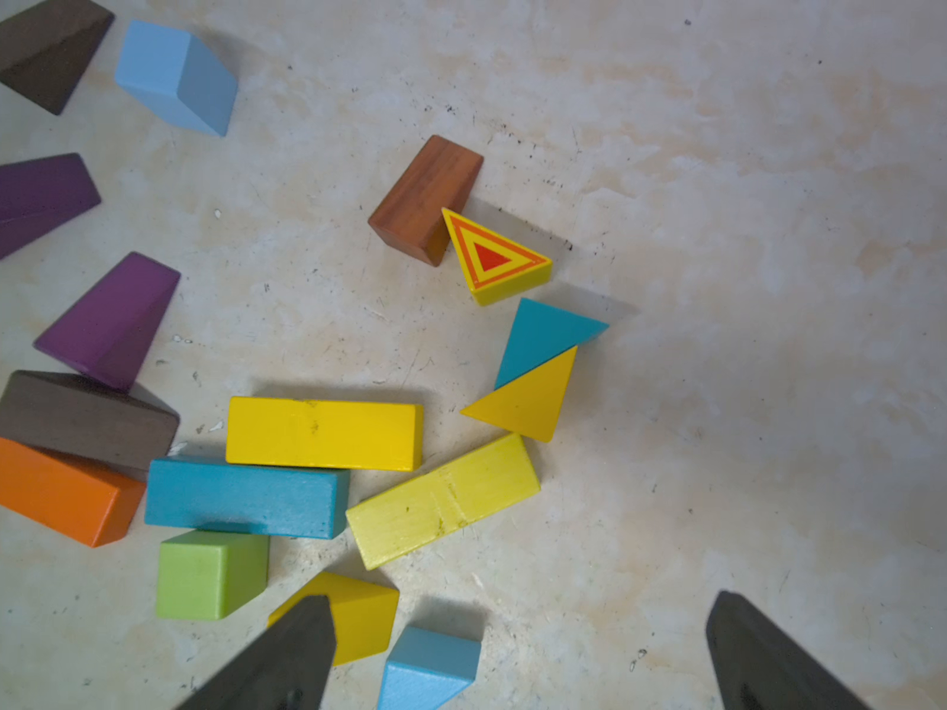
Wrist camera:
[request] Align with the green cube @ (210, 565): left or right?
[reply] Left.
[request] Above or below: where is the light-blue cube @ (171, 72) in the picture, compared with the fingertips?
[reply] Above.
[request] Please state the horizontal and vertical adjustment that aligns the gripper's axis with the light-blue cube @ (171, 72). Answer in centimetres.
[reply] 16.2 centimetres left, 12.3 centimetres up.
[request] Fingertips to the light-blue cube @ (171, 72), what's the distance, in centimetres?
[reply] 25.5 centimetres.
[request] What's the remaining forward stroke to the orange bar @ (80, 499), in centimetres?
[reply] 8.0 centimetres.
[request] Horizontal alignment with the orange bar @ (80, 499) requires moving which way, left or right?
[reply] Left.
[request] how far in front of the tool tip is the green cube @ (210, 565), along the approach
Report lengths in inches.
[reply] 2.2 inches.
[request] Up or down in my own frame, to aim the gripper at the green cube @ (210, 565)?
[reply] Down.
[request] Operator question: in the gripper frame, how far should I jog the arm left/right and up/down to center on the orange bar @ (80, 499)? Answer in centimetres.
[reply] 21.2 centimetres left, 4.4 centimetres down.
